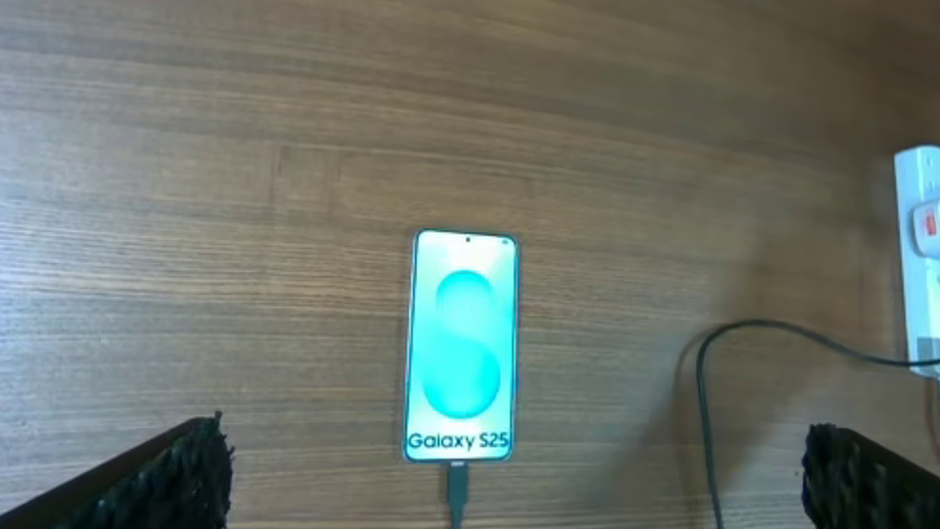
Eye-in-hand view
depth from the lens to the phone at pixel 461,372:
395 mm
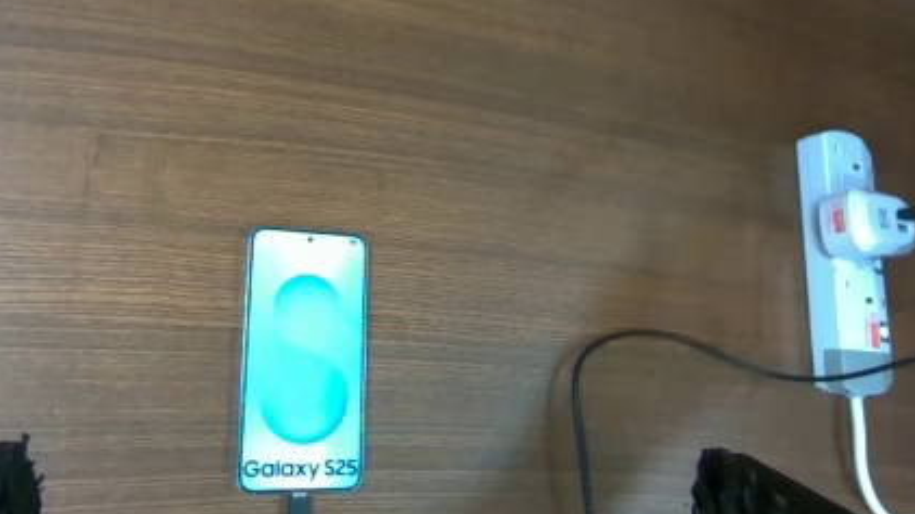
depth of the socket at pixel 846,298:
529 mm
